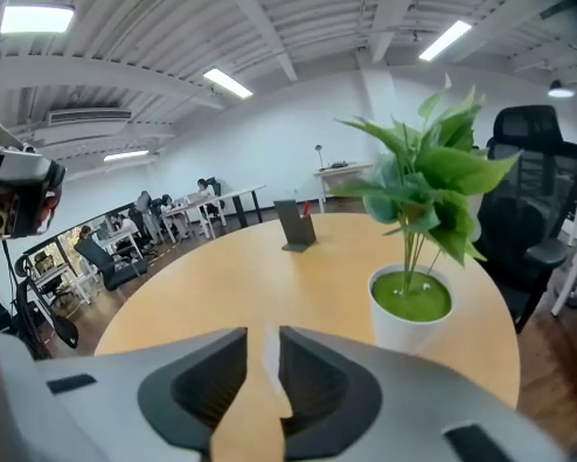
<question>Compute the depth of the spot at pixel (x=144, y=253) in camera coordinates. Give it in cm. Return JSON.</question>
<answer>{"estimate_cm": 310}</answer>
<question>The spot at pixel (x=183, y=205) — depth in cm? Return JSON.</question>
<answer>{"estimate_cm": 344}</answer>
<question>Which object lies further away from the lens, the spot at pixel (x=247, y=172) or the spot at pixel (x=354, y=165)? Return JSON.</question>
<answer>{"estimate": "spot at pixel (x=247, y=172)"}</answer>
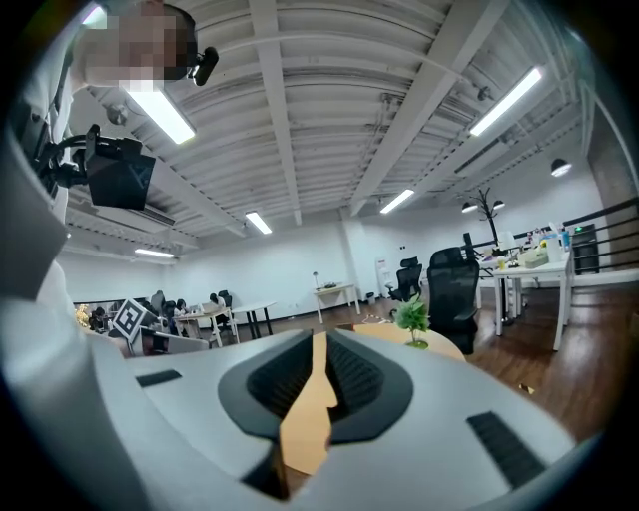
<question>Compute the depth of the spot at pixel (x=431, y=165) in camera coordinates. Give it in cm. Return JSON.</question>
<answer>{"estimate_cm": 281}</answer>
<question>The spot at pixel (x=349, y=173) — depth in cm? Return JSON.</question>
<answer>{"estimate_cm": 287}</answer>
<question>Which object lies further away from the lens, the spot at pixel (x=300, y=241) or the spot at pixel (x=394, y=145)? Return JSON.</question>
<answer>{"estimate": "spot at pixel (x=300, y=241)"}</answer>
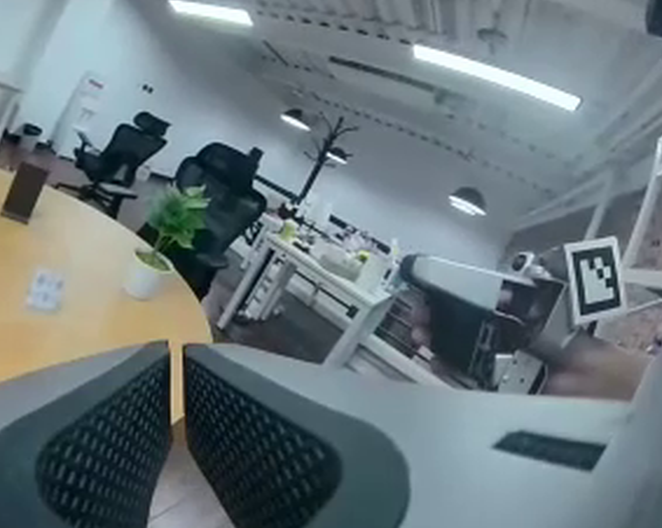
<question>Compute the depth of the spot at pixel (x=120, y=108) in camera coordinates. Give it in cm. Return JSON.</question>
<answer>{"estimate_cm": 407}</answer>
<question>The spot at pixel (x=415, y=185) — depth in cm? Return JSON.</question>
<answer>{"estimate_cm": 566}</answer>
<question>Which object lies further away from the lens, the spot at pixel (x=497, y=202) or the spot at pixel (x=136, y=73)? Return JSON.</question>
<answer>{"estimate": "spot at pixel (x=497, y=202)"}</answer>
